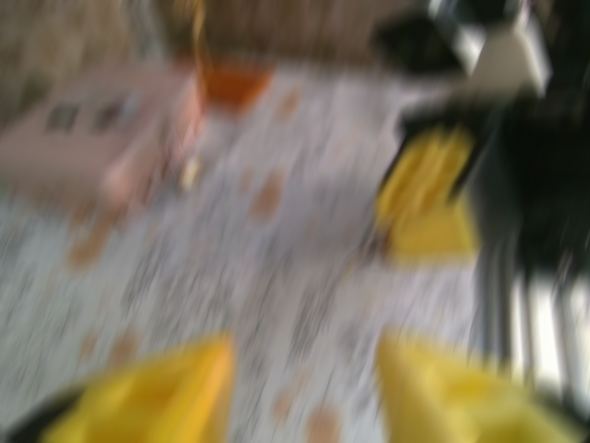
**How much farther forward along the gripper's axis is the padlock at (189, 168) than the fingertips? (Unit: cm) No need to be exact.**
In the gripper's forward direction, the gap from the tips to the padlock at (189, 168) measures 39 cm.

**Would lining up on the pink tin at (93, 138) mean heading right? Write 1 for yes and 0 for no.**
0

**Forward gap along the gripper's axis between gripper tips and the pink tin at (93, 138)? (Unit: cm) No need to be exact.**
Along where the gripper points, the separation between its tips and the pink tin at (93, 138) is 35 cm.

